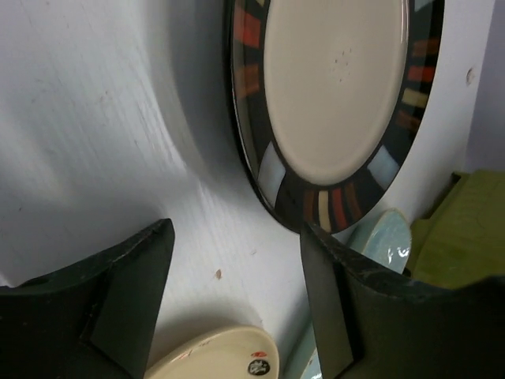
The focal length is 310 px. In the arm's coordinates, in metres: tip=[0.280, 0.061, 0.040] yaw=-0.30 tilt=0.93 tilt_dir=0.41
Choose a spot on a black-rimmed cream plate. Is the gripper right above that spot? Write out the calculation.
Black-rimmed cream plate: at (330, 76)
Going straight down, the gripper lands at: (205, 213)
Offset right in the picture ≈ 0.102 m
Offset up in the picture ≈ 0.070 m
Picture right, in the arm's axes = (cos(yaw), sin(yaw)) = (cos(-0.30), sin(-0.30)) = (0.955, -0.296)
Picture up, in the arm's axes = (-sin(yaw), cos(yaw)) = (0.296, 0.955)
Move = offset right × picture right + offset up × picture up = 0.102 × (0.955, -0.296) + 0.070 × (0.296, 0.955) = (0.118, 0.037) m
Goal = tip + move = (0.280, 0.061) + (0.118, 0.037) = (0.398, 0.098) m
Distance to move = √(0.118² + 0.037²) = 0.124 m
Lined up (within 0.02 m)? 0.124 ≥ 0.02, so no
